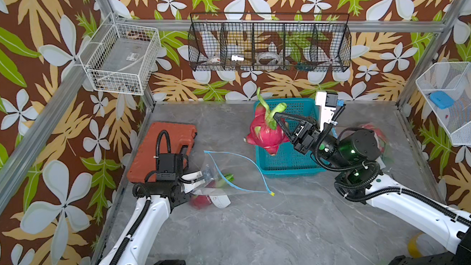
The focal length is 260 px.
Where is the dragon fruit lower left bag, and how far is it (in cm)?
(202, 201), 82.5 cm
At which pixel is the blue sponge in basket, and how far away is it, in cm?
(440, 98), 87.5 cm
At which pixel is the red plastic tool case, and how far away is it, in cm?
(179, 136), 103.5 cm
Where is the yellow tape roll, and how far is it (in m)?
(415, 250), 0.785 m
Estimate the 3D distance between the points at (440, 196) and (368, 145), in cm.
67.7
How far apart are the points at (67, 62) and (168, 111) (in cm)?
49.3
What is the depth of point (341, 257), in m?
0.82
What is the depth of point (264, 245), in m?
0.84
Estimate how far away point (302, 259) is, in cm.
81.3
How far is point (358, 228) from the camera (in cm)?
86.9
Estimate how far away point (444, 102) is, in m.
0.87
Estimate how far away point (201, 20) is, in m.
0.93
